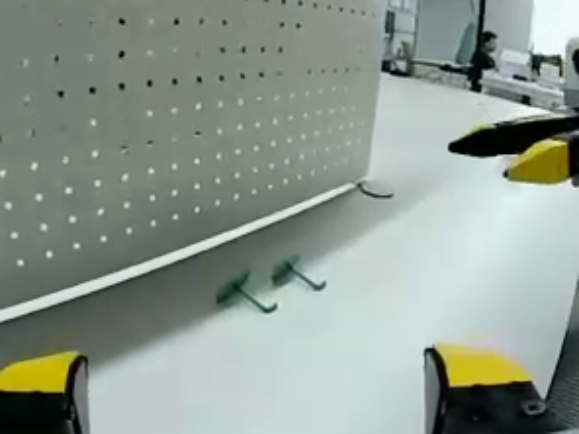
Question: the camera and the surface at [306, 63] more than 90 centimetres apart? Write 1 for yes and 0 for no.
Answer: 0

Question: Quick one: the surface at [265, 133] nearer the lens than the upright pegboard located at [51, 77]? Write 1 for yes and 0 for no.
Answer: 0

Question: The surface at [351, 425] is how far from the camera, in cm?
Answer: approx. 25.3 centimetres

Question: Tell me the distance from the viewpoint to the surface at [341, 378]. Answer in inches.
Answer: approx. 11.5 inches

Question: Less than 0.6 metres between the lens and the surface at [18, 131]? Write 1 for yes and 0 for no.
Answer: 1

